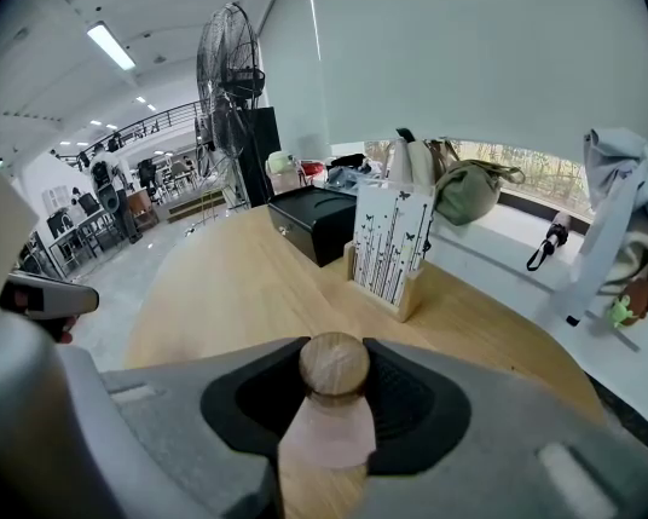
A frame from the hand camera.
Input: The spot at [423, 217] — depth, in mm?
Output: 150 mm
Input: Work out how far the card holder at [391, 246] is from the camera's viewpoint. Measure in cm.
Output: 18.7 cm
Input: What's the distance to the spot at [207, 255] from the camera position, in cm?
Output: 41.2 cm
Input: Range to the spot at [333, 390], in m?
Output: 0.083 m
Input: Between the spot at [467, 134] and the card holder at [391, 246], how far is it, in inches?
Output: 29.3 in
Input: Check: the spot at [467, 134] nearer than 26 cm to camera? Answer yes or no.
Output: no
